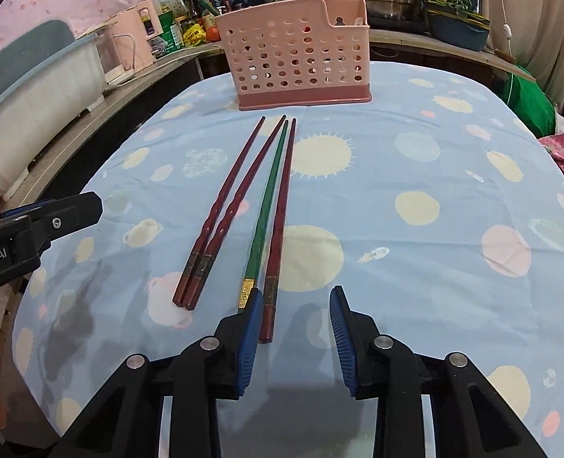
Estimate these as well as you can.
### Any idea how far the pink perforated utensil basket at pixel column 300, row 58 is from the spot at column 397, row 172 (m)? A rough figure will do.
about 0.19 metres

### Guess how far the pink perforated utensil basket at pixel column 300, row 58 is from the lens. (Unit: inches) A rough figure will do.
about 10 inches

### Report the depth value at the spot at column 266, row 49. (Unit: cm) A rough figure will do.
about 25 centimetres

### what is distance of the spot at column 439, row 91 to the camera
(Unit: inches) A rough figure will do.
about 12 inches

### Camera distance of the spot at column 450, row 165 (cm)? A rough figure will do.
about 19 centimetres

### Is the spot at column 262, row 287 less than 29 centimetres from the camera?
yes

